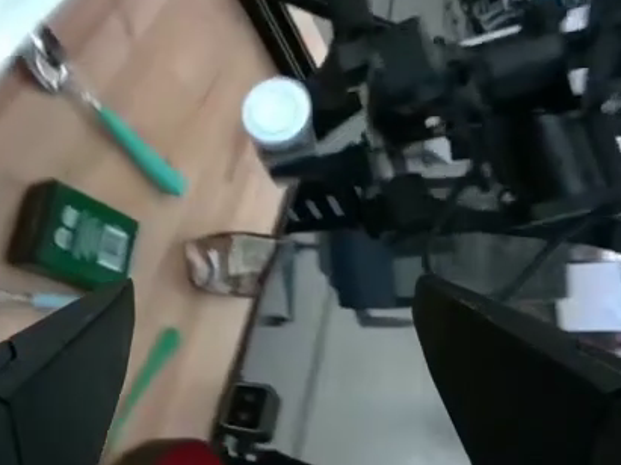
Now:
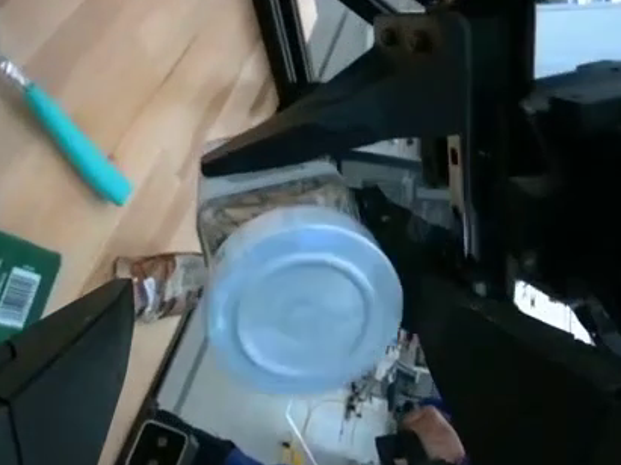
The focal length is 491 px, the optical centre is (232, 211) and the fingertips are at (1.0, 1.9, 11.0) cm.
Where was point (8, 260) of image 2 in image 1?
[102, 219]
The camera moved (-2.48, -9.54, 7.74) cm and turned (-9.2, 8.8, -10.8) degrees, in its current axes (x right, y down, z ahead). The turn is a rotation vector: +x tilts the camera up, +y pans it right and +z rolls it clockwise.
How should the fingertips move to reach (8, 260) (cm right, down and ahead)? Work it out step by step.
Match in image 1: (102, 219)
Lens distortion: small
Without the rotation = (102, 219) rotated by (9.2, -8.8, 10.8) degrees = (23, 104)
Shift in y = 104 - 260 = -156 px
Pixels from centre = 104 - 211 = -107 px
Depth = (focal length · move down - pixels from centre · move ahead) / shift = (491 · (-9.54) - (-107) · 7.74) / (-156) = (-4684.14 - (-828.18)) / (-156) = -3855.96 / (-156) = 24.7 cm
Right of the camera = (x - centre x) · depth / focal length = (8 - 232) · 24.7 / 491 = -11.3 cm
Down from the camera = (y - centre y) · depth / focal length = (260 - 211) · 24.7 / 491 = 2.5 cm
From the fingertips = (right, down, depth) - fingertips = (-11.3, 2.5, 24.7) - (1.0, 1.9, 11.0) = (-12.3, 0.6, 13.7) cm
Would the fingertips close on that exact spot? no
